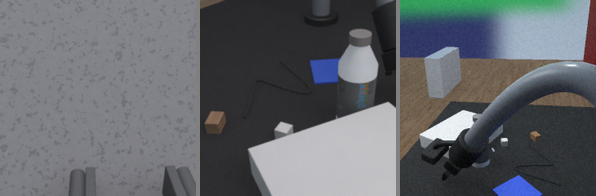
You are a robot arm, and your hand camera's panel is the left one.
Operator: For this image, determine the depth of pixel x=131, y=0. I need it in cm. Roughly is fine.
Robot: 9
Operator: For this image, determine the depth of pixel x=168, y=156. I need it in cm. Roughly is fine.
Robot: 9
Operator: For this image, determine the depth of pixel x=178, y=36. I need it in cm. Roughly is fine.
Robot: 9
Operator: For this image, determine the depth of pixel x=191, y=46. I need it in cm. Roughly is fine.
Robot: 9
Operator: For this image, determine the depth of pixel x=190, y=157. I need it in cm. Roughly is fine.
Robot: 9
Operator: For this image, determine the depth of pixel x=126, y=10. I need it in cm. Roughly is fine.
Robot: 9
